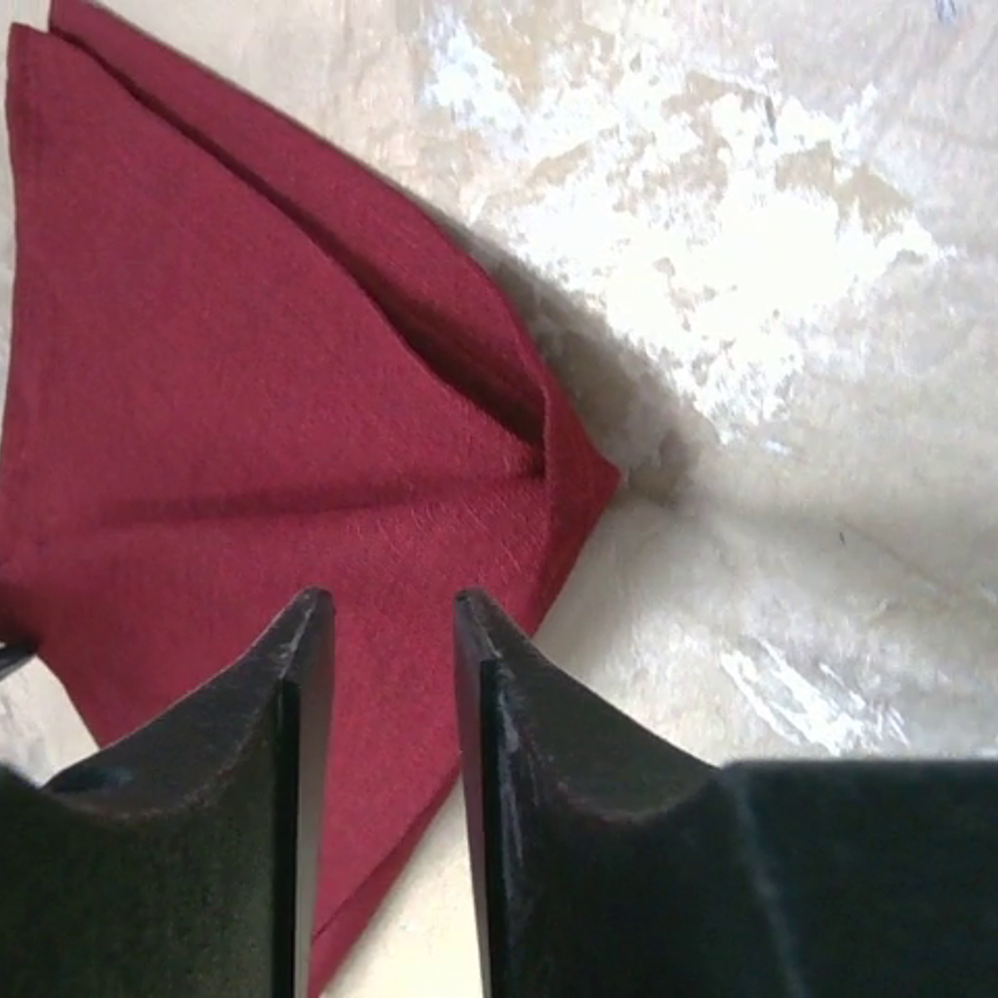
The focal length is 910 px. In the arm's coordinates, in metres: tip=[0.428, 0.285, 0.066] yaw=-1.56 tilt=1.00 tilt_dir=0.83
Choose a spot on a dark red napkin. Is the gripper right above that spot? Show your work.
Dark red napkin: pixel (290, 416)
Spot straight below the gripper: (552, 553)
Offset right in the picture ≈ -0.092 m
Offset up in the picture ≈ 0.014 m
Picture right, in the arm's axes = (cos(yaw), sin(yaw)) = (cos(-1.56), sin(-1.56)) = (0.011, -1.000)
Picture up, in the arm's axes = (-sin(yaw), cos(yaw)) = (1.000, 0.011)
Move = offset right · picture right + offset up · picture up = -0.092 · (0.011, -1.000) + 0.014 · (1.000, 0.011) = (0.013, 0.092) m
Goal = tip + move = (0.428, 0.285) + (0.013, 0.092) = (0.441, 0.377) m
Length of the move = √(0.013² + 0.092²) = 0.093 m
Lined up (within 0.02 m)? 0.093 ≥ 0.02, so no
